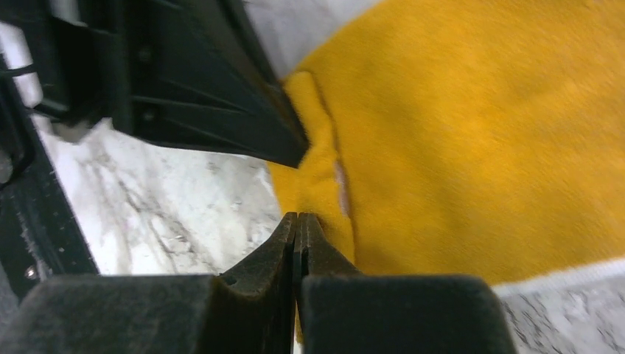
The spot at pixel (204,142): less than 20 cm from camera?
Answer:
yes
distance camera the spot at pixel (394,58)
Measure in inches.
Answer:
5.4 in
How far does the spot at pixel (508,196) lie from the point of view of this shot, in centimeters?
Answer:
12.8 cm
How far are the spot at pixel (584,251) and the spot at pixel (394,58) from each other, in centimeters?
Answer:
10.8 cm
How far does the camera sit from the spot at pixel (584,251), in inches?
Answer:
4.8 in
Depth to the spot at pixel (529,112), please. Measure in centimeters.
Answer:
12.5 cm
